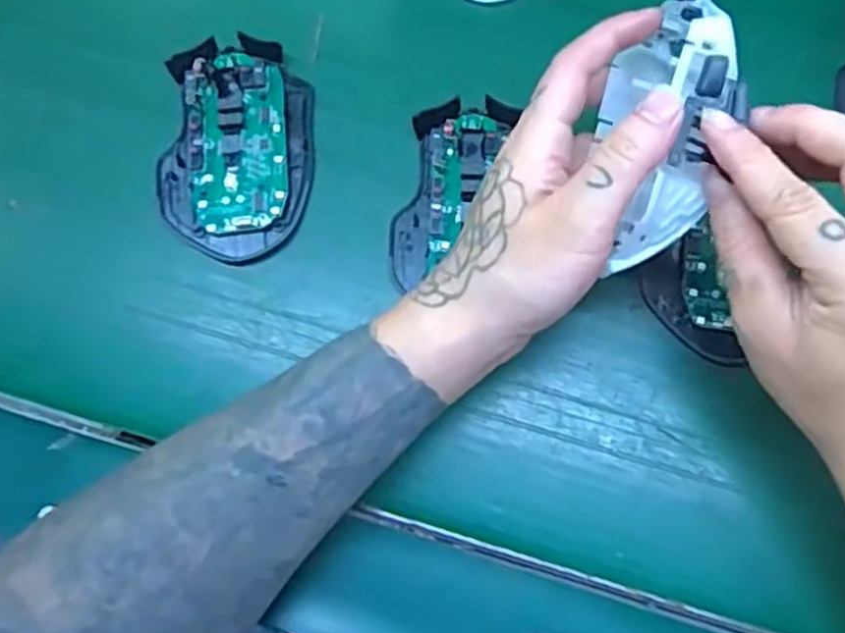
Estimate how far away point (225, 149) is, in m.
0.376
